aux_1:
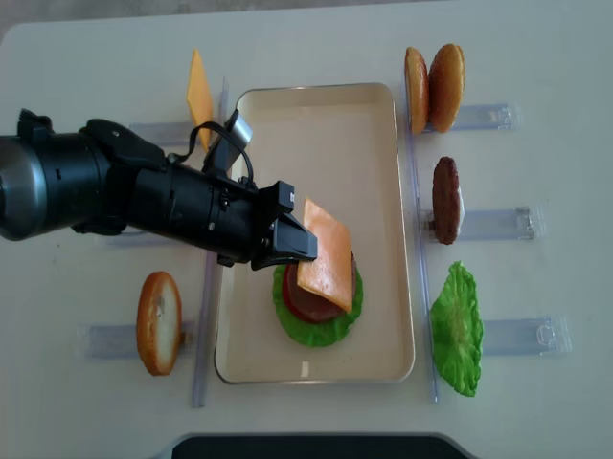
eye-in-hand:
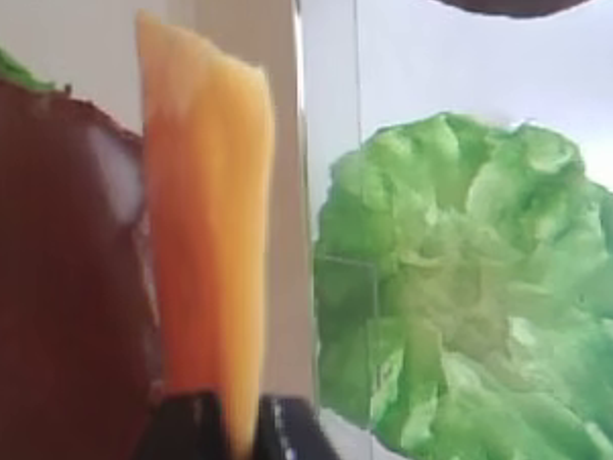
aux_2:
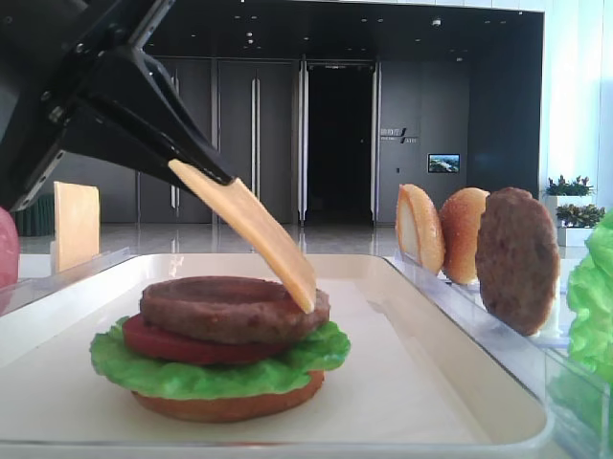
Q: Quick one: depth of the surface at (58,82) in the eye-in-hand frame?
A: It's 210 mm away.
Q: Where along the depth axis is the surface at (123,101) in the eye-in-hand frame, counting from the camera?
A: I'd estimate 227 mm.
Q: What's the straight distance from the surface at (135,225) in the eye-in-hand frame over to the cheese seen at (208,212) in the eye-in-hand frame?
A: roughly 72 mm
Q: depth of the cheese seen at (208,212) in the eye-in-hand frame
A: Its depth is about 106 mm.
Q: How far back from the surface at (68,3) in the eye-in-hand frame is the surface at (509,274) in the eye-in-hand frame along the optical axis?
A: Approximately 81 mm.
